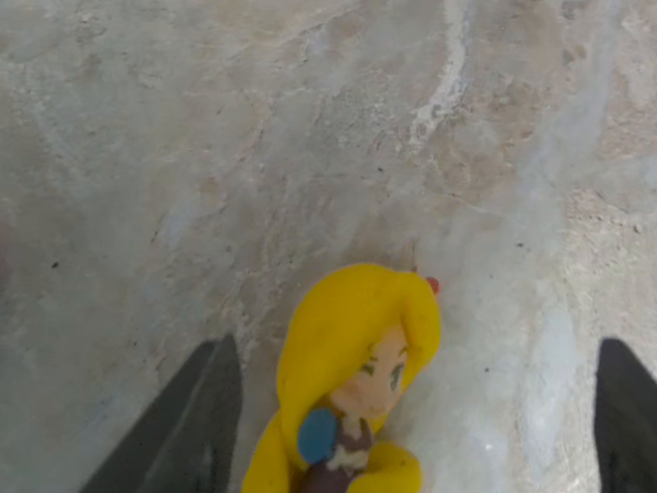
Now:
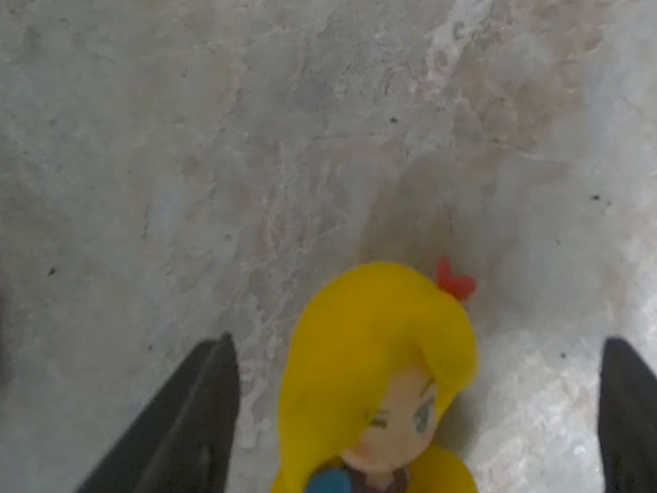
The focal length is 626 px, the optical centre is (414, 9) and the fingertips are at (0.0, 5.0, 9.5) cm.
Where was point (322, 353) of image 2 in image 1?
[336, 303]
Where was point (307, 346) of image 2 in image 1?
[321, 300]
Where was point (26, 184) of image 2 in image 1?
[51, 183]
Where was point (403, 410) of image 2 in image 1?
[386, 363]
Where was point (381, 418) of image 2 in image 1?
[370, 364]
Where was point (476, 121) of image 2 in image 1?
[441, 178]
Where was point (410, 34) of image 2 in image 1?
[401, 108]
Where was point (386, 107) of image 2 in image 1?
[376, 159]
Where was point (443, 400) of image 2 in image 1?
[408, 373]
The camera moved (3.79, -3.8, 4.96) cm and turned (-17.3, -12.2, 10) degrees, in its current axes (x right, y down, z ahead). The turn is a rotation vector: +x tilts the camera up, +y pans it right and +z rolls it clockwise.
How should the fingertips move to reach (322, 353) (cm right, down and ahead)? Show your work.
Match in image 1: (336, 303)
Lens distortion: small
Without the rotation = (336, 303) rotated by (17.3, 12.2, -10) degrees = (503, 93)
Disparity in y = 93 − 353 = -260 px
Pixels from centre = 93 − 9 = 84 px
Depth = (focal length × move down − pixels from centre × move ahead) / disparity = (626 × (-3.8) − 84 × 4.96) / (-260) = (-2378.8 − 416.64) / (-260) = -2795.44 / (-260) = 10.8 cm
Right of the camera ≈ -1.6 cm
Down from the camera ≈ 5.5 cm
Offset = (right, down, depth) − fingertips = (-1.6, 5.5, 10.8) − (0.0, 5.0, 9.5) = (-1.6, 0.5, 1.3) cm
Between the fingers? maybe
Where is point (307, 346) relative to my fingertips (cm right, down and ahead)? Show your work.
Match in image 1: (321, 300)
Lens distortion: small
Without the rotation = (321, 300) rotated by (17.3, 12.2, -10) degrees = (489, 92)
Disparity in y = 92 − 346 = -254 px
Pixels from centre = 92 − 9 = 83 px
Depth = (focal length × move down − pixels from centre × move ahead) / disparity = (626 × (-3.8) − 83 × 4.96) / (-254) = (-2378.8 − 411.68) / (-254) = -2790.48 / (-254) = 11.0 cm
Right of the camera ≈ -1.9 cm
Down from the camera ≈ 5.5 cm
Offset = (right, down, depth) − fingertips = (-1.9, 5.5, 11.0) − (0.0, 5.0, 9.5) = (-1.9, 0.5, 1.5) cm
Between the fingers? maybe
